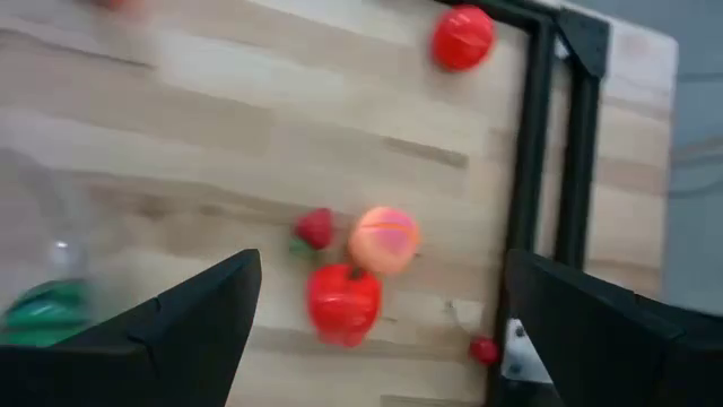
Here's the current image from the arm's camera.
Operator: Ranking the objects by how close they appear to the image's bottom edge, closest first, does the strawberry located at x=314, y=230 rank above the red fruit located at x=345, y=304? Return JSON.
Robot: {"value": "no"}
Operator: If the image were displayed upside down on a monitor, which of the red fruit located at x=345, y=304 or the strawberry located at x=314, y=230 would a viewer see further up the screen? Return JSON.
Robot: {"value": "the red fruit"}
